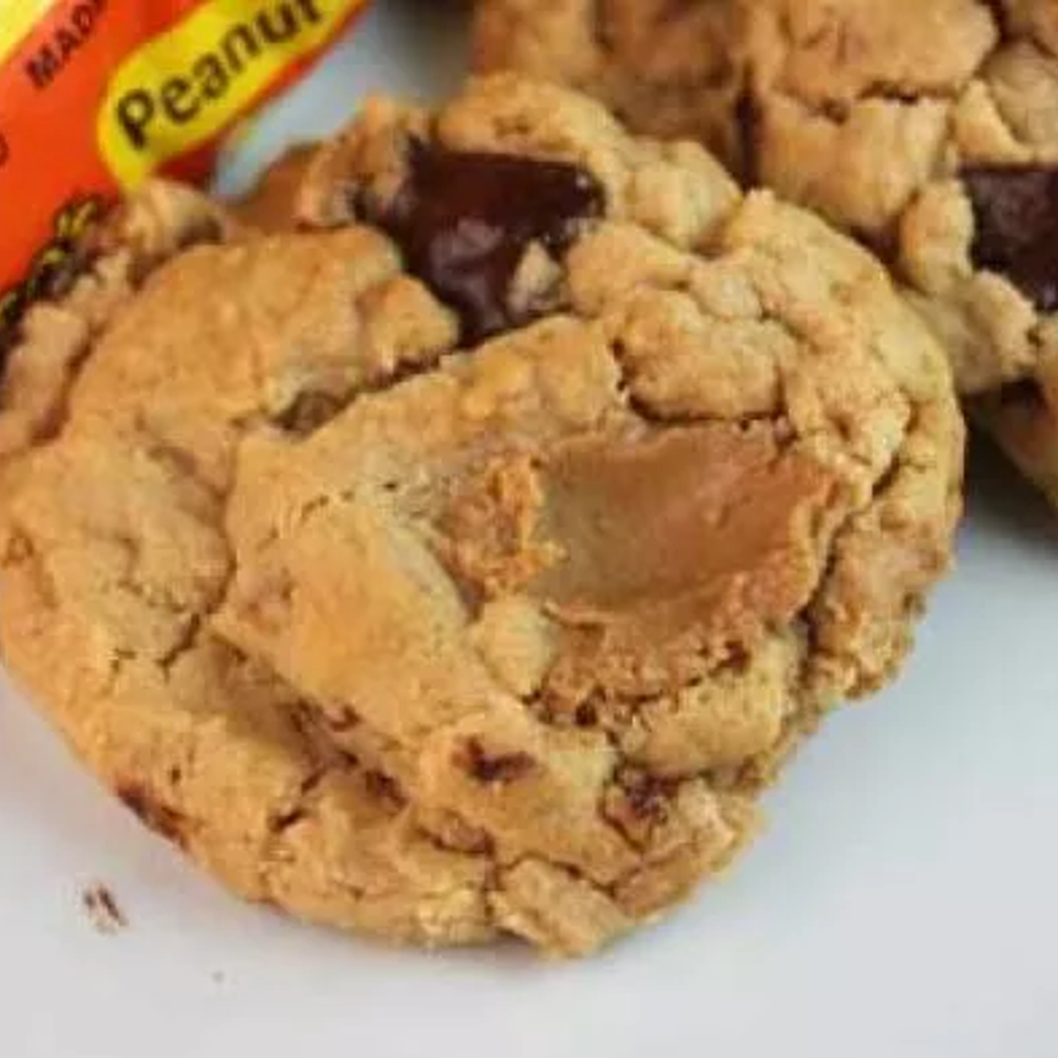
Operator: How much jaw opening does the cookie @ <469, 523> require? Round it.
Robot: 3in
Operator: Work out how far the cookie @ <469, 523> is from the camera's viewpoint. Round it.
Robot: 12in
